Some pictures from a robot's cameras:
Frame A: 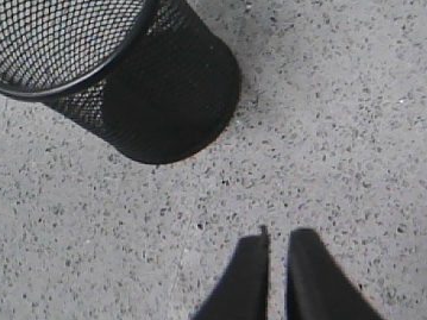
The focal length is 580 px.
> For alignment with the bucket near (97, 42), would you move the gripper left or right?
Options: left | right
left
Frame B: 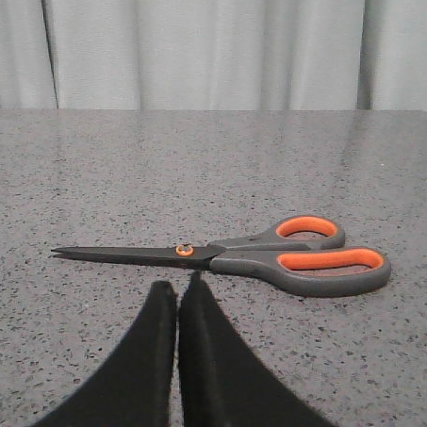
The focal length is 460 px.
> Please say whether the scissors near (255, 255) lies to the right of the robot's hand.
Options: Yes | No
Yes
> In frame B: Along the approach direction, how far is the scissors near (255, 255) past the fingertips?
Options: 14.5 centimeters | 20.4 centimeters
14.5 centimeters
